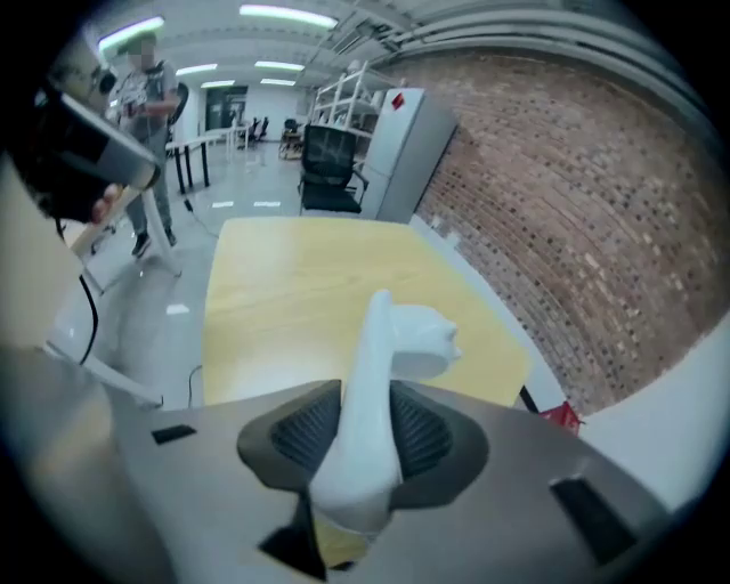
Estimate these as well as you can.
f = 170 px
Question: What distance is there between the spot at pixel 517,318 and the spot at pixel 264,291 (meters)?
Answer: My estimate is 1.636 meters.

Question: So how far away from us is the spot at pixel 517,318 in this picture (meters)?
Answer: 1.113 meters or so.

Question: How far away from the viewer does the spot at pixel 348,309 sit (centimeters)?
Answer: It's about 27.0 centimeters away.

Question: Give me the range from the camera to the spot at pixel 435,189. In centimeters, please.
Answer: Roughly 158.5 centimeters.

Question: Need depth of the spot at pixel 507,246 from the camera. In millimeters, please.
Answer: The depth is 1114 millimeters.

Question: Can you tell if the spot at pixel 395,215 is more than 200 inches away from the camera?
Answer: No.

